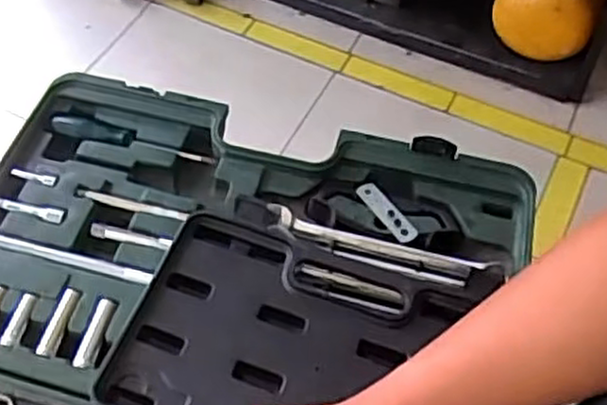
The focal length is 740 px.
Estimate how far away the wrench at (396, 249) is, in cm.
72.7
